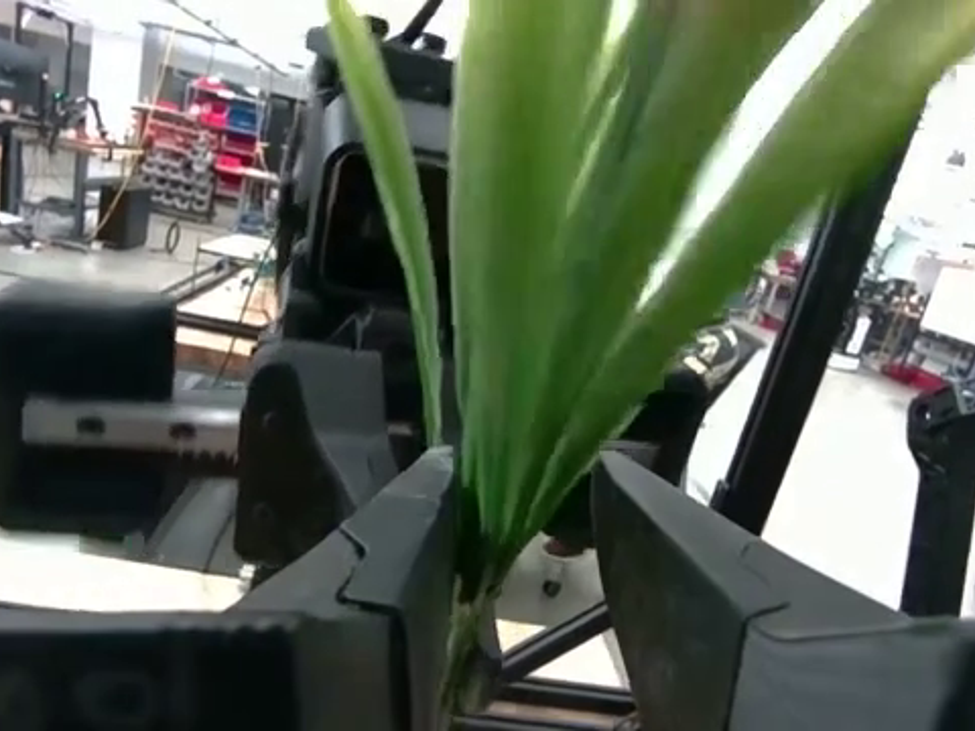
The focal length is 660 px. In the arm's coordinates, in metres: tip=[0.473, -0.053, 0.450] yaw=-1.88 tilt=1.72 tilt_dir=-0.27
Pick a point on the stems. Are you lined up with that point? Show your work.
Stems: at (500, 409)
Where the gripper would land if lowered straight down: (490, 653)
Error right in the picture ≈ -0.010 m
Error up in the picture ≈ -0.018 m (measured parallel to the ground, though from here the point appears above the landing spot)
Picture right, in the arm's axes = (cos(yaw), sin(yaw)) = (cos(-1.88), sin(-1.88)) = (-0.304, -0.953)
Picture up, in the arm's axes = (-sin(yaw), cos(yaw)) = (0.953, -0.304)
Move = error right × picture right + error up × picture up = -0.010 × (-0.304, -0.953) + (-0.018) × (0.953, -0.304) = (-0.014, 0.015) m
Goal = tip + move = (0.473, -0.053) + (-0.014, 0.015) = (0.459, -0.038) m
Distance to move = √((-0.014)² + 0.015²) = 0.021 m
Lined up (within 0.02 m)? 0.021 ≥ 0.02, so no
